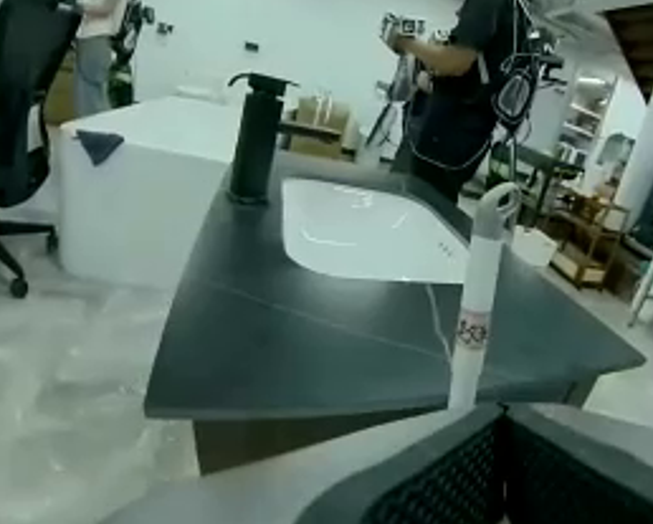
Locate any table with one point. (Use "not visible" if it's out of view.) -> (254, 320)
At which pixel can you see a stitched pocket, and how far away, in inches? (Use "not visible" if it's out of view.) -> not visible
